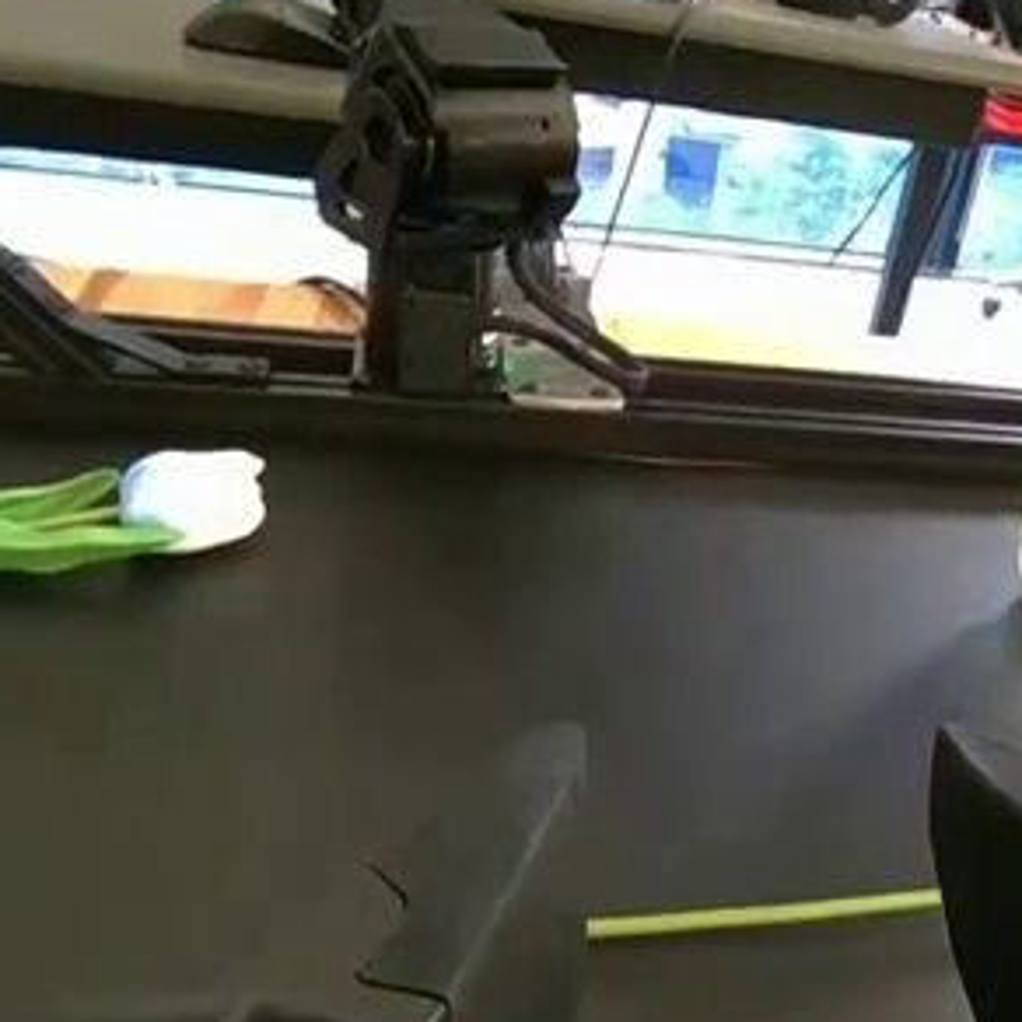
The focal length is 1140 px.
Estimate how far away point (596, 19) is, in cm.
74.5
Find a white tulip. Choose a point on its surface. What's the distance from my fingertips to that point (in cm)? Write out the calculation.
Where the fingertips would meet: pixel (791, 775), depth ≈ 10.9 cm
White tulip: pixel (190, 491), depth ≈ 38.0 cm
Ahead = object depth − fingertip depth = 38.0 − 10.9 = 27.1 cm
Right of the fingertips ≈ -17.4 cm
Down from the fingertips ≈ -4.8 cm
Total distance = √(ahead² + right² + down²) = √(27.1² + (-17.4)² + (-4.8)²) = 32.6 cm
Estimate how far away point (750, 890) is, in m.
0.305
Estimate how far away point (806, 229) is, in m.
3.371
